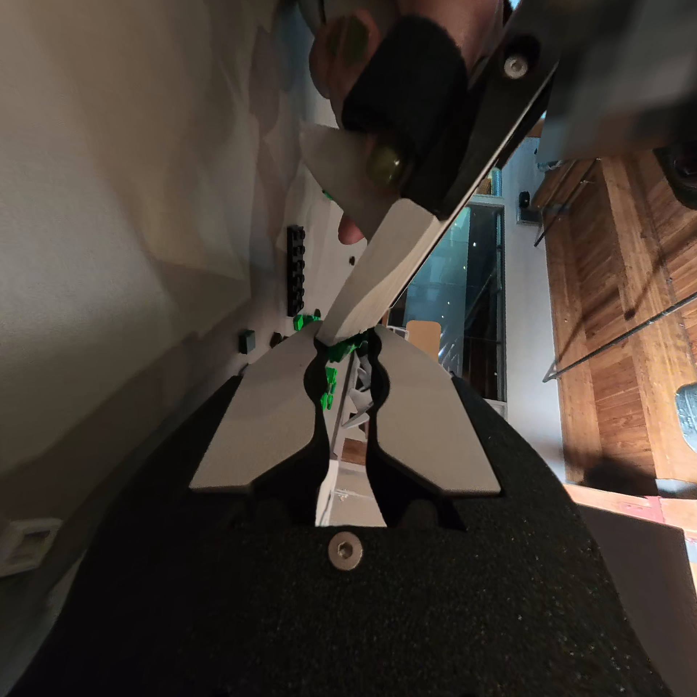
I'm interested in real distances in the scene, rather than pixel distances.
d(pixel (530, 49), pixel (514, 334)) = 4.8 meters.
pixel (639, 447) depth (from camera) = 3.0 meters.
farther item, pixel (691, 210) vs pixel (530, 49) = Pixel (691, 210).
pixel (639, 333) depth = 2.8 meters.
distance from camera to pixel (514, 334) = 4.3 meters.
